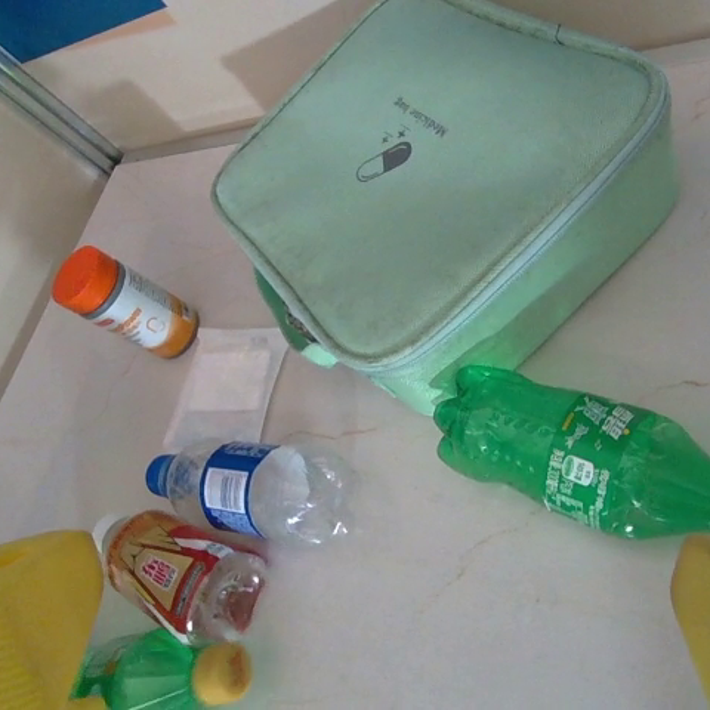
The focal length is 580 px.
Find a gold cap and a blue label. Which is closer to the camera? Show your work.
Gold cap: pixel (222, 676), depth: about 31.2 cm
Blue label: pixel (231, 465), depth: about 35.4 cm
Compare the depths: 31.2 < 35.4
Answer: gold cap
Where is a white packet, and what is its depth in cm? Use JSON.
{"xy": [235, 363], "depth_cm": 46.7}
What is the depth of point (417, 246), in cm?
31.4
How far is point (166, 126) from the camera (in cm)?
68.1
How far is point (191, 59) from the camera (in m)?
0.569
